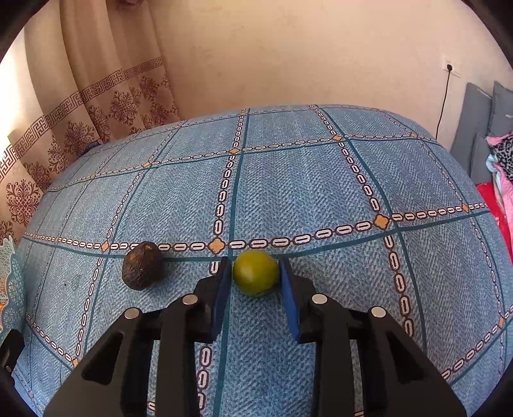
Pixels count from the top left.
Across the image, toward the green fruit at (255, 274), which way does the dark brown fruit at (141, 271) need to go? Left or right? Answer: right
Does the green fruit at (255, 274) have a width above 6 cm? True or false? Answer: false
